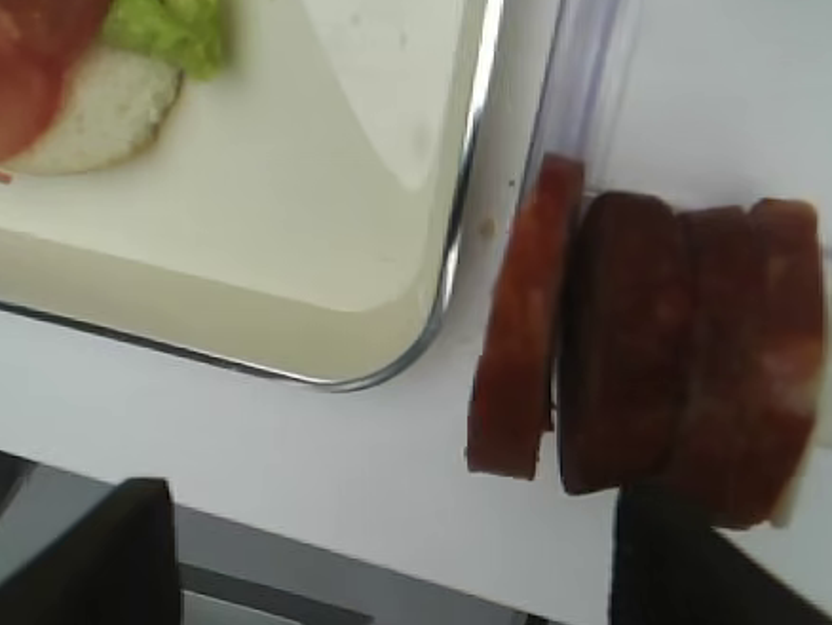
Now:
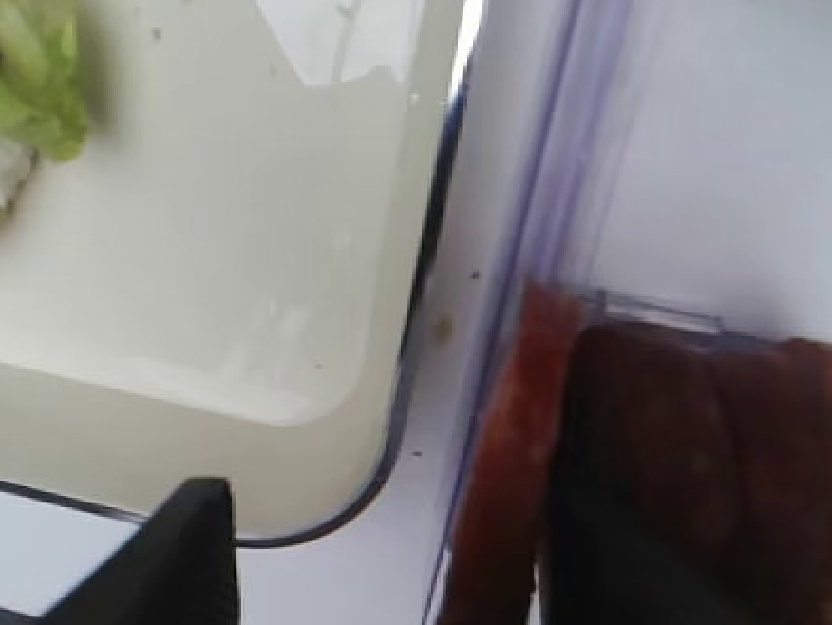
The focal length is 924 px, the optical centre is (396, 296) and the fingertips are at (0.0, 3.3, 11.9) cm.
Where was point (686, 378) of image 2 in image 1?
[661, 217]
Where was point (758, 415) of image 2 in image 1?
[714, 235]
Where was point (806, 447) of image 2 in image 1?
[747, 251]
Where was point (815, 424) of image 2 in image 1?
[754, 238]
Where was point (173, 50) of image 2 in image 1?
[284, 6]
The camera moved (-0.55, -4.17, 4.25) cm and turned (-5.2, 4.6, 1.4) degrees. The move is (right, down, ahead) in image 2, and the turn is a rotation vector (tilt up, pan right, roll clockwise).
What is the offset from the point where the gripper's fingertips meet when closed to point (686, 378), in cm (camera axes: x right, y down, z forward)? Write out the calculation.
In image 1: (661, 217)
Lens distortion: small
Corrected for the turn = (661, 217) rotated by (5.2, -4.6, -1.4) degrees = (582, 128)
Disparity in y = 128 - 378 = -250 px
Pixels from centre = 128 - 296 = -168 px
Depth = (focal length × move down - pixels from centre × move ahead) / disparity = (924 × (-4.17) - (-168) × 4.25) / (-250) = (-3853.08 - (-714)) / (-250) = -3139.08 / (-250) = 12.6 cm
Right of the camera = (x - centre x) × depth / focal length = (686 - 396) × 12.6 / 924 = 4.0 cm
Down from the camera = (y - centre y) × depth / focal length = (378 - 296) × 12.6 / 924 = 1.1 cm
From the fingertips = (right, down, depth) - fingertips = (4.0, 1.1, 12.6) - (0.0, 3.3, 11.9) = (4.0, -2.2, 0.7) cm
Would closing now pinch that exact spot? no
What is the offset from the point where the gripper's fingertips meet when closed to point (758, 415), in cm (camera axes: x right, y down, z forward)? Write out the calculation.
In image 1: (714, 235)
Lens distortion: small
Corrected for the turn = (714, 235) rotated by (5.2, -4.6, -1.4) degrees = (633, 146)
Disparity in y = 146 - 415 = -269 px
Pixels from centre = 146 - 296 = -150 px
Depth = (focal length × move down - pixels from centre × move ahead) / disparity = (924 × (-4.17) - (-150) × 4.25) / (-269) = (-3853.08 - (-637.5)) / (-269) = -3215.58 / (-269) = 12.0 cm
Right of the camera = (x - centre x) × depth / focal length = (758 - 396) × 12.0 / 924 = 4.7 cm
Down from the camera = (y - centre y) × depth / focal length = (415 - 296) × 12.0 / 924 = 1.5 cm
From the fingertips = (right, down, depth) - fingertips = (4.7, 1.5, 12.0) - (0.0, 3.3, 11.9) = (4.7, -1.8, 0.1) cm
Would closing now pinch that exact spot? maybe
